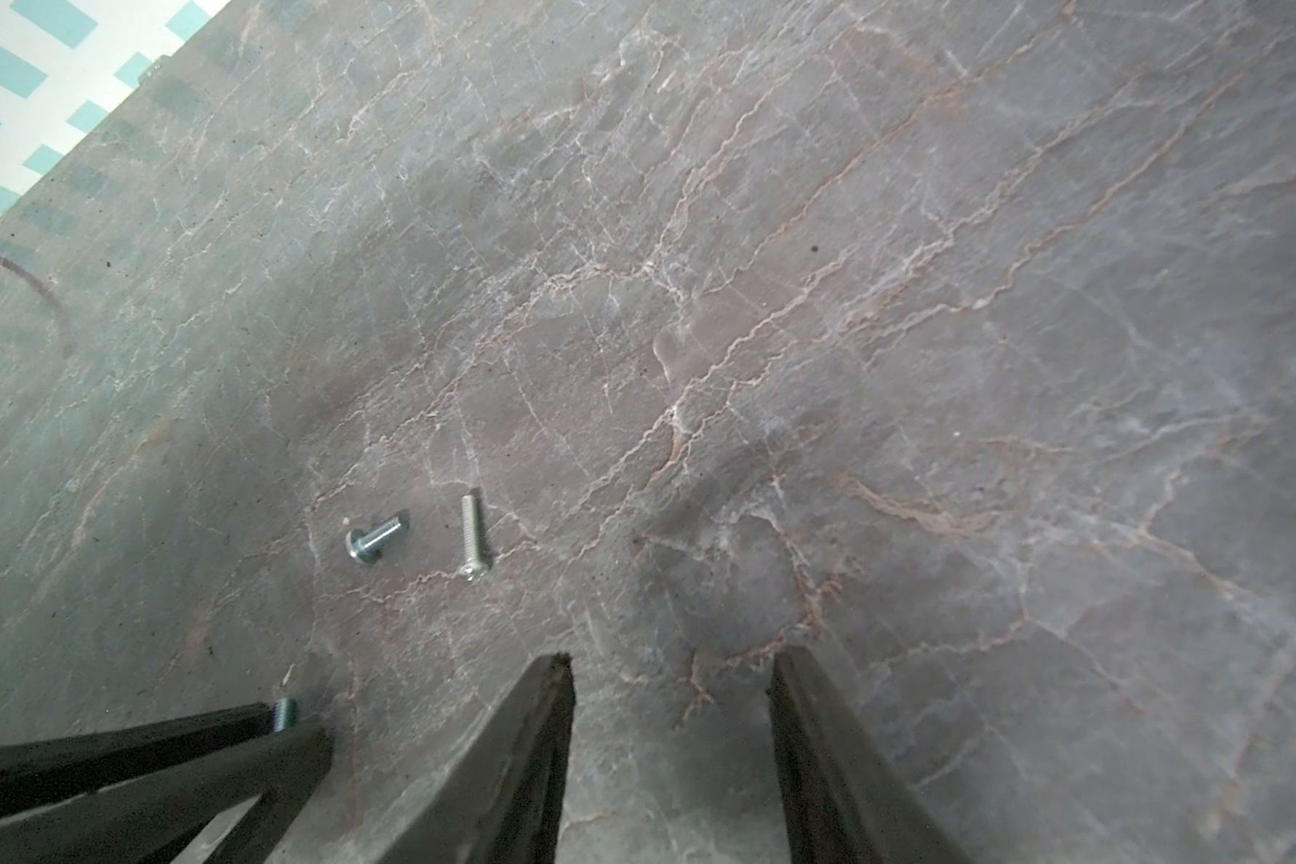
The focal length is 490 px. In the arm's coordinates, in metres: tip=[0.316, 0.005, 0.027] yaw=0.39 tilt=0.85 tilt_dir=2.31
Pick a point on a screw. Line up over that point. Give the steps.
Screw: pixel (474, 562)
Spot straight below the gripper: (704, 676)
Error right in the picture ≈ -0.069 m
Error up in the picture ≈ 0.024 m
Picture right, in the arm's axes = (cos(yaw), sin(yaw)) = (cos(0.39), sin(0.39)) = (0.925, 0.380)
Picture up, in the arm's axes = (-sin(yaw), cos(yaw)) = (-0.380, 0.925)
Move = error right × picture right + error up × picture up = -0.069 × (0.925, 0.380) + 0.024 × (-0.380, 0.925) = (-0.073, -0.004) m
New position = tip + move = (0.316, 0.005) + (-0.073, -0.004) = (0.243, 0.001) m
Distance to move = √((-0.073)² + (-0.004)²) = 0.073 m
Lined up to begin with (within 0.02 m)? 0.073 ≥ 0.02, so no
